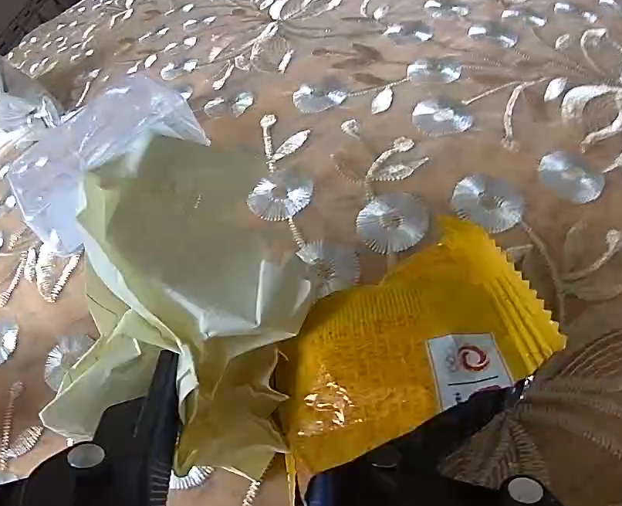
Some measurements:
1. Find the depth of the point at 552,121. Report lengths in inches. Number only.
6.5
2. Tell me the distance from the camera to the point at 214,185. Report lengths in inches. Number only.
4.5
3. how far away is the point at 131,234 from the point at 61,22
Report lengths in inches. Number only.
18.2
4. Is the point at 131,234 set back farther from the camera than the point at 61,22? Return a boolean.
False
5. Quick check: how far is the point at 209,74 from the point at 214,185? Report lengths in inches. Number only.
6.3
6. Tell me the distance from the viewpoint to the point at 95,202. Report lengths in inches. Number only.
3.9
7. Straight-line distance, the point at 596,295 to the point at 552,121? Report lengths in inches. Number only.
3.0
